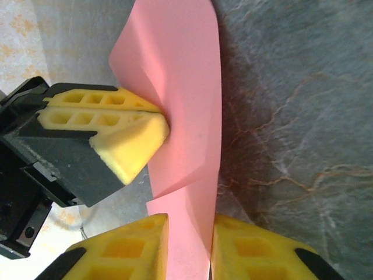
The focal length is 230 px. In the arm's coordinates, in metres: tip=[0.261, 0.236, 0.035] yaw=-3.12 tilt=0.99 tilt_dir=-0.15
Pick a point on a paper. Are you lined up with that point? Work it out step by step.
Paper: at (186, 87)
Where the gripper would land if it went straight down: (225, 208)
Gap right in the picture ~ -0.026 m
Gap up in the picture ~ 0.053 m
Picture right, in the arm's axes = (cos(yaw), sin(yaw)) = (cos(-3.12), sin(-3.12)) = (-1.000, -0.022)
Picture up, in the arm's axes = (-sin(yaw), cos(yaw)) = (0.022, -1.000)
Move = gap right * picture right + gap up * picture up = -0.026 * (-1.000, -0.022) + 0.053 * (0.022, -1.000) = (0.027, -0.052) m
Target = tip + move = (0.261, 0.236) + (0.027, -0.052) = (0.288, 0.184) m
Length of the move = sqrt(0.027**2 + (-0.052)**2) = 0.059 m
Lined up (within 0.02 m)? 0.059 >= 0.02, so no
